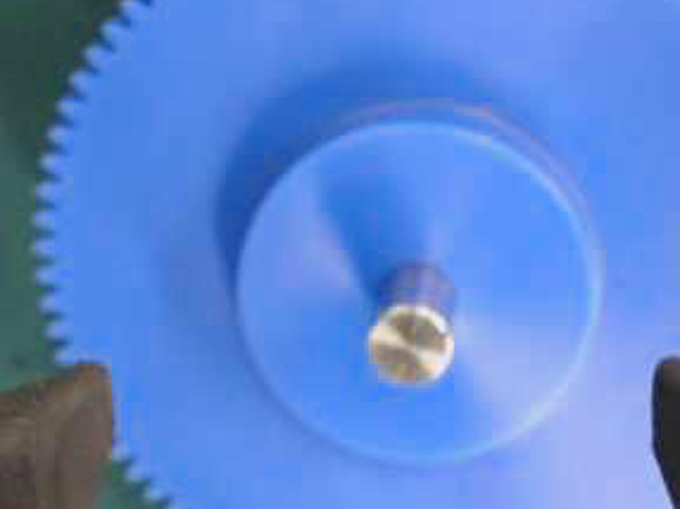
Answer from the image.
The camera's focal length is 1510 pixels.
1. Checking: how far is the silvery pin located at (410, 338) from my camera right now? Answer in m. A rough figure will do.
0.19m.
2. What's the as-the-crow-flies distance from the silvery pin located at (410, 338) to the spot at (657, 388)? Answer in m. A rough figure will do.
0.04m.
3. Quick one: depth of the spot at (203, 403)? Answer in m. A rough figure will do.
0.22m.
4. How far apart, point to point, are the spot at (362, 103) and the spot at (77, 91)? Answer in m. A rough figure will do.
0.04m.
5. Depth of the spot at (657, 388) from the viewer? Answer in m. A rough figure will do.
0.16m.
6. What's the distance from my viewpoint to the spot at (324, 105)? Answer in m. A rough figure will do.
0.20m.
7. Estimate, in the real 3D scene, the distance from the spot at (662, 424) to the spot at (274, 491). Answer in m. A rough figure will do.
0.08m.
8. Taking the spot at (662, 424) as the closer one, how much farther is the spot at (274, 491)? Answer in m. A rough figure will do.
0.07m.
